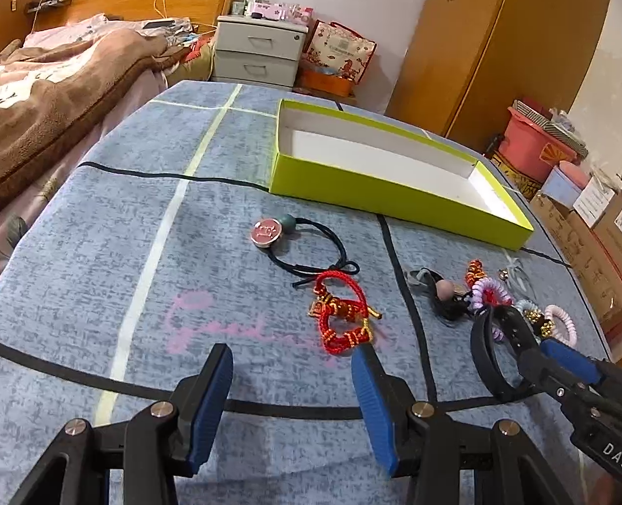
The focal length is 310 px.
The empty lime-green tray seen at (389, 200) — depth, in millimetres? No need to be exact.
Answer: About 231 millimeters
In this picture, how far from the camera is pixel (166, 345), in millimetres? No need to be exact.
Answer: About 123 millimeters
Which sits in front relative to the camera, pixel (41, 256) or pixel (347, 91)?
Answer: Pixel (41, 256)
Estimate the distance between the camera and the pink charm seen at (267, 232). (Unit: millimetres) No need to be exact.
Answer: About 185 millimeters
